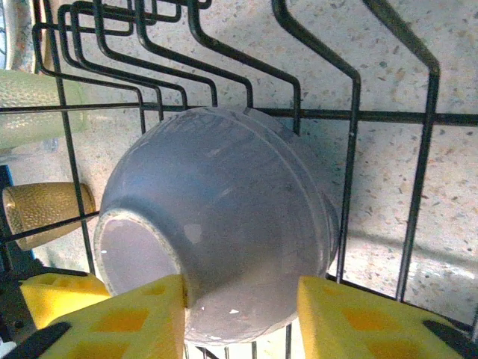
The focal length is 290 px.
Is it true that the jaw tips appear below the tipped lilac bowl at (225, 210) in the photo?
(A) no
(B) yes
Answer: B
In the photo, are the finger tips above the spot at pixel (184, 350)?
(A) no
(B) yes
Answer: B
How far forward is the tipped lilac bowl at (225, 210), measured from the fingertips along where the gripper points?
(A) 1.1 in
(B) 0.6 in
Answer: B
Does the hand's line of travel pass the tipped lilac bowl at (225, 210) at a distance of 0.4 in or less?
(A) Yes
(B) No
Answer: B
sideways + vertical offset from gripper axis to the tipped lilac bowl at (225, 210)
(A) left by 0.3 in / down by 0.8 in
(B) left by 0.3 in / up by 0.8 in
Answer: B
